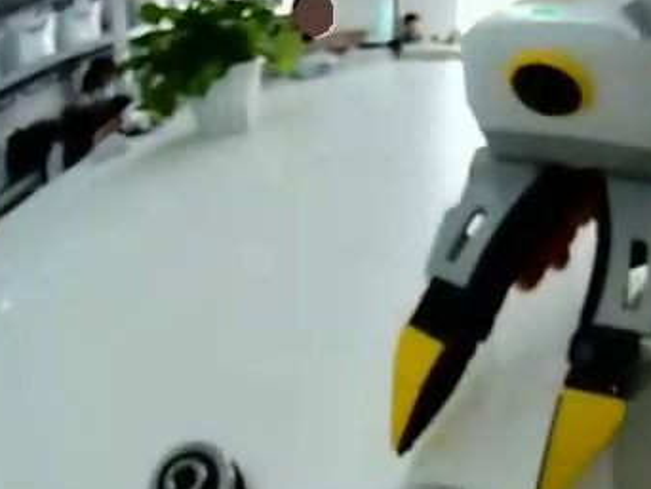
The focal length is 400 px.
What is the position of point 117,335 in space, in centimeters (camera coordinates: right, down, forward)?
(-15.7, 5.4, 26.5)

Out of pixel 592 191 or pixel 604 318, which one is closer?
pixel 604 318

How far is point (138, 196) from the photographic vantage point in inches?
21.10

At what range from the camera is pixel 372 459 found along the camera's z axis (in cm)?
15.1

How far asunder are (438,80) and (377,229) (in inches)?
36.16

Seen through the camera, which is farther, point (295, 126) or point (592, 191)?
point (295, 126)

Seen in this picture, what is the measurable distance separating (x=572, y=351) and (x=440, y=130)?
51.3cm

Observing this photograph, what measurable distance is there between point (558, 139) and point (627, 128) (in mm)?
25

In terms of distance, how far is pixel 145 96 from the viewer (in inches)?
27.08

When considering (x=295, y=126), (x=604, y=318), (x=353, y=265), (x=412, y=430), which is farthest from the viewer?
(x=295, y=126)

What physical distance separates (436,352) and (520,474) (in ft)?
0.212

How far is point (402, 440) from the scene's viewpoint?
0.454 feet

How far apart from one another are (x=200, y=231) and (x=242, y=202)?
0.060 metres

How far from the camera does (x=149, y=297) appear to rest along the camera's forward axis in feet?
0.978

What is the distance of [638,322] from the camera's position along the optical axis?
0.095 m

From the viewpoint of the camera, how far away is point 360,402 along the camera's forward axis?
179mm

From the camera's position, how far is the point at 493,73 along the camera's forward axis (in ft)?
0.371

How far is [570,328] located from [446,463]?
11.4 centimetres

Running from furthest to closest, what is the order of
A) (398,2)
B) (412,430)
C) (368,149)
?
1. (398,2)
2. (368,149)
3. (412,430)

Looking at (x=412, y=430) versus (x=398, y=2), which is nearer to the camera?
(x=412, y=430)

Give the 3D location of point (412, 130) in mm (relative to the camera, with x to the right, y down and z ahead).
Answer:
(118, -173, 579)

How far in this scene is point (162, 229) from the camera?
40.9 centimetres

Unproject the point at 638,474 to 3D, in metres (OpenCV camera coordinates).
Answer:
(0.136, 0.099, 0.117)
